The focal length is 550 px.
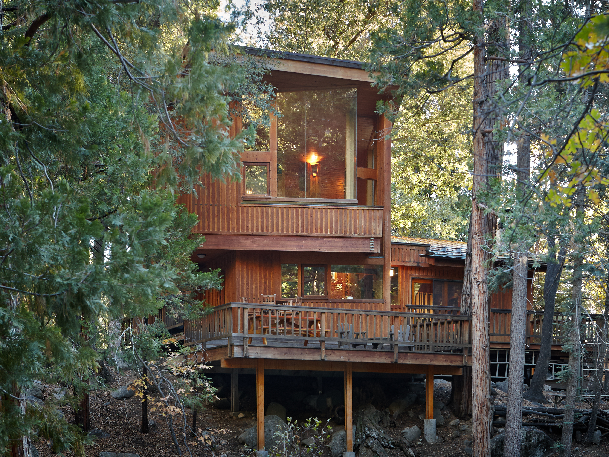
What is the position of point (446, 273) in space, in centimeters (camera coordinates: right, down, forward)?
(478, 151, 1843)

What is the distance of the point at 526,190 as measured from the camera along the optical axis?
6.73 m

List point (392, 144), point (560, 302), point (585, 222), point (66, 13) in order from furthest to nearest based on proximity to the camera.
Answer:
1. point (392, 144)
2. point (560, 302)
3. point (585, 222)
4. point (66, 13)

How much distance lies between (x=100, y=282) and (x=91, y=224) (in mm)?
487

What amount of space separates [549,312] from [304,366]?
7.25 meters

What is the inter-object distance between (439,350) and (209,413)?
6.67 meters

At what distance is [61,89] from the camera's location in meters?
5.91

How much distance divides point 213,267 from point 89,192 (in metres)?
10.4

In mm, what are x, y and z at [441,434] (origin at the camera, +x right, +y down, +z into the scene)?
(3376, 5067, 13419)

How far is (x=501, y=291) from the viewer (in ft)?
60.0

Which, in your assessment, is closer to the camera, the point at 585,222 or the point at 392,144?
the point at 585,222

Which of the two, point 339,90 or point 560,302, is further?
point 560,302

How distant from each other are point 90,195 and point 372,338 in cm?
718

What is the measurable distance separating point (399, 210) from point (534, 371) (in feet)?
37.8

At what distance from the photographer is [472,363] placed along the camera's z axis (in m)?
11.7

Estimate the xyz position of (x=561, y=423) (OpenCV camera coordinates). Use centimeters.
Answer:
(616, 466, 1298)

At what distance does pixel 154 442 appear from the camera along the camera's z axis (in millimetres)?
12488

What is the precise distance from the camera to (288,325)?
13853 millimetres

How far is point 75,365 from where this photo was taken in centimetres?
514

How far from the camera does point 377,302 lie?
15527mm

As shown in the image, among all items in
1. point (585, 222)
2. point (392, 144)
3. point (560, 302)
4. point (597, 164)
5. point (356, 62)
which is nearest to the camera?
point (597, 164)

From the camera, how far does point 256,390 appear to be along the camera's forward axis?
13.8m

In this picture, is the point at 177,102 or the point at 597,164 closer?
the point at 177,102
